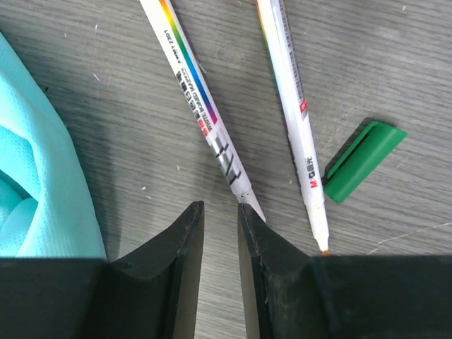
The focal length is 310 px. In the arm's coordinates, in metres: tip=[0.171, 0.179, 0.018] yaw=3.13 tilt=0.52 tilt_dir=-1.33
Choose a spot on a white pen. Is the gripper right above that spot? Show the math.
White pen: at (221, 151)
Spot straight below the gripper: (222, 200)
Error right in the picture ≈ 0.001 m
Error up in the picture ≈ 0.029 m
Picture right, in the arm's axes = (cos(yaw), sin(yaw)) = (cos(3.13), sin(3.13)) = (-1.000, 0.012)
Picture up, in the arm's axes = (-sin(yaw), cos(yaw)) = (-0.012, -1.000)
Move = error right × picture right + error up × picture up = 0.001 × (-1.000, 0.012) + 0.029 × (-0.012, -1.000) = (-0.001, -0.029) m
Target = tip + move = (0.171, 0.179) + (-0.001, -0.029) = (0.170, 0.150) m
Distance to move = √((-0.001)² + (-0.029)²) = 0.029 m
Lined up (within 0.02 m)? 0.029 ≥ 0.02, so no
